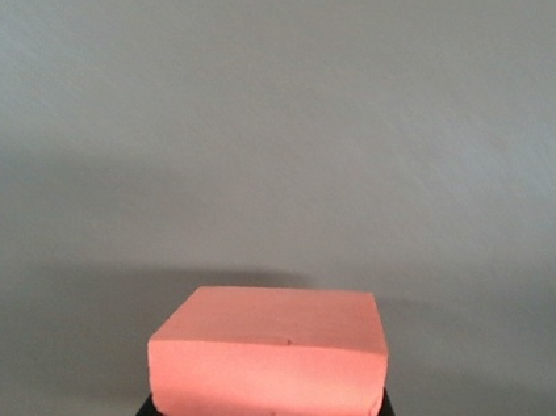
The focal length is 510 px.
> Of the two, the spot at <49, 155> and the orange cube at <268, 366>, which one is farther back?
Farther: the spot at <49, 155>
> what depth is the spot at <450, 171> at
22.5 cm, roughly.
> What is the distance between the spot at <489, 238> and the orange cube at <268, 366>, measured point to point?
Around 14.3 cm, point to point.
